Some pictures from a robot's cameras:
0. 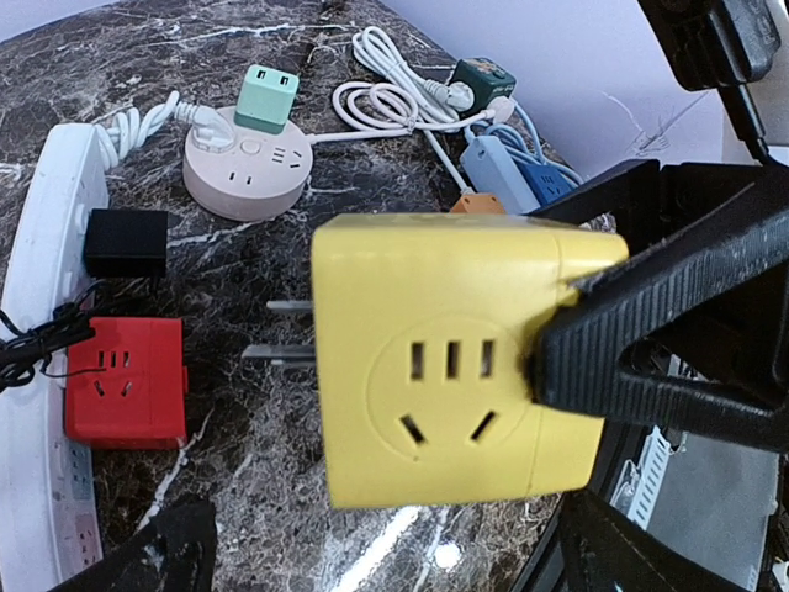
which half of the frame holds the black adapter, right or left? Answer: left
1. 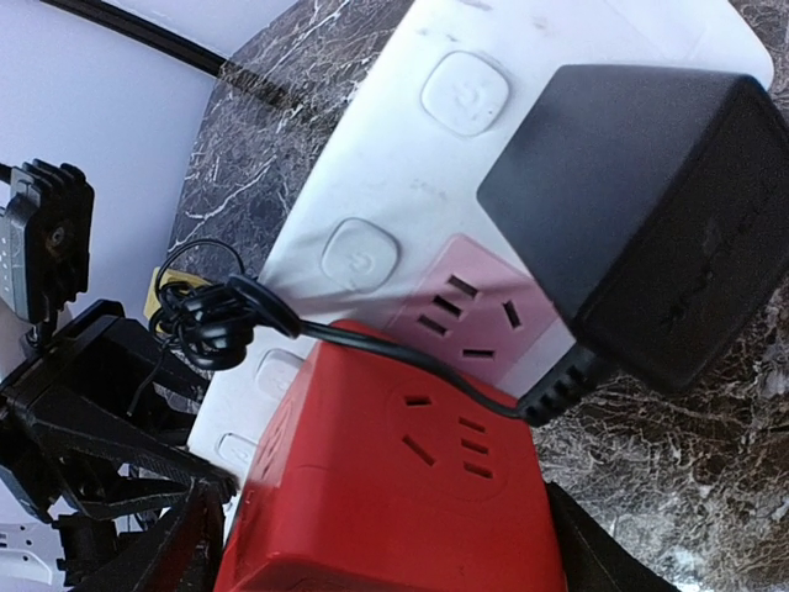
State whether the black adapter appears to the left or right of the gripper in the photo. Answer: right
